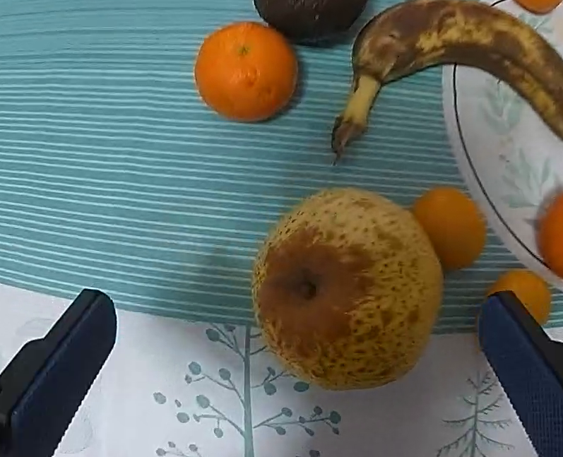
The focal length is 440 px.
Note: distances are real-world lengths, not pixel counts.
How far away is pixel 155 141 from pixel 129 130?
0.015 meters

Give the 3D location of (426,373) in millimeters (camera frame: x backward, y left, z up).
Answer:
(-177, -63, -65)

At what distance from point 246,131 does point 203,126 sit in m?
0.021

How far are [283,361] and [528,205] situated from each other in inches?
5.65

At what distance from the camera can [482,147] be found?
0.656 feet

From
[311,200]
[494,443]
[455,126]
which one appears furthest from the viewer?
[455,126]

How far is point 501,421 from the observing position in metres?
0.172

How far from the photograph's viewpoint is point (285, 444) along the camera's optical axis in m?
0.171

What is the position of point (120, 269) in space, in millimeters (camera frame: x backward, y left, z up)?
(-186, 72, -20)

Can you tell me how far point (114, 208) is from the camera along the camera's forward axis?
19.1 cm

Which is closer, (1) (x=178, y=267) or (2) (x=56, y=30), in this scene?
(1) (x=178, y=267)

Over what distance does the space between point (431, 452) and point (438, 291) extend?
0.285 feet

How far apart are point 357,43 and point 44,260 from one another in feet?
0.600

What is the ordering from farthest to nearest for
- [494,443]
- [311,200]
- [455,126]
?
[455,126] → [494,443] → [311,200]

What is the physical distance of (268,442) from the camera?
17.1cm

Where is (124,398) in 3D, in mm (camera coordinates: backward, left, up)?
(-173, 69, -77)

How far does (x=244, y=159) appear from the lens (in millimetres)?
197

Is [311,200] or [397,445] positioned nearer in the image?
[311,200]

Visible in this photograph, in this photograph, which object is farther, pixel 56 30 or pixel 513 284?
pixel 56 30

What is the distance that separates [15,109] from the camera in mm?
202

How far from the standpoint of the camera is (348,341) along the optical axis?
0.128 metres

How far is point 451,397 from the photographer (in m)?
0.175

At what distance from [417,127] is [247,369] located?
0.137m
